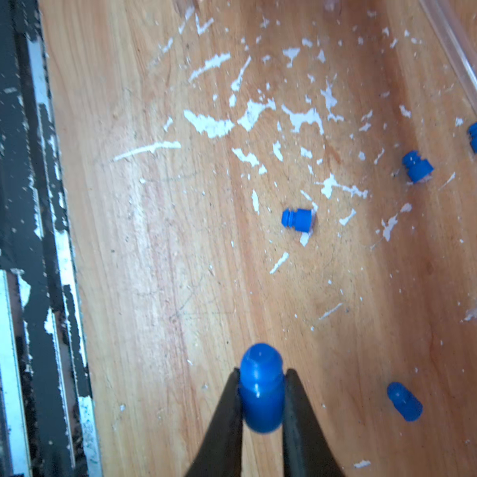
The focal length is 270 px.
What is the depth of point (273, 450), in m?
0.194
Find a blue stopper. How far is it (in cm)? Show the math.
Pixel: (262, 378)
Edges: (239, 388), (284, 388)
Size in the image = 284 - 239 = 45 px
Actual size ~ 1.4 cm
Distance from the camera = focal length * actual size / size in the image = 270 * 1.4 / 45 = 8.4 cm
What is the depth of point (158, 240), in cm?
19.9
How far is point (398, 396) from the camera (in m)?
0.189
